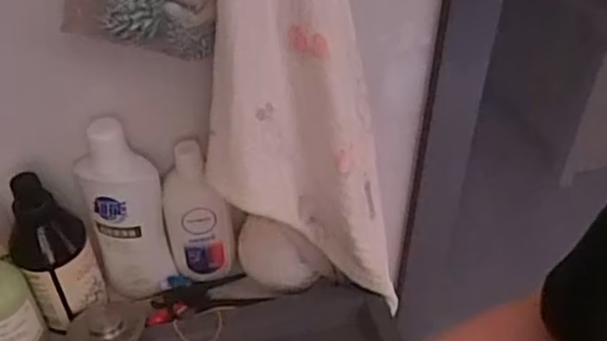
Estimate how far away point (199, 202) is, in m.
0.73
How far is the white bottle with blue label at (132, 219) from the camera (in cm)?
74.1
